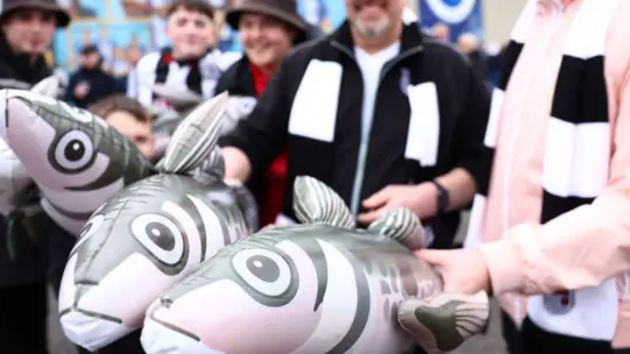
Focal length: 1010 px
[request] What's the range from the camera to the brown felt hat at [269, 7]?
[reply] 3.01 m
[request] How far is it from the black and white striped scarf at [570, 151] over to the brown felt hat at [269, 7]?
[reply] 1.20 m
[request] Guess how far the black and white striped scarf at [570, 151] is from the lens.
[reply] 2.06 m
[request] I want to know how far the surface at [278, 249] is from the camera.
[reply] 1.80 m
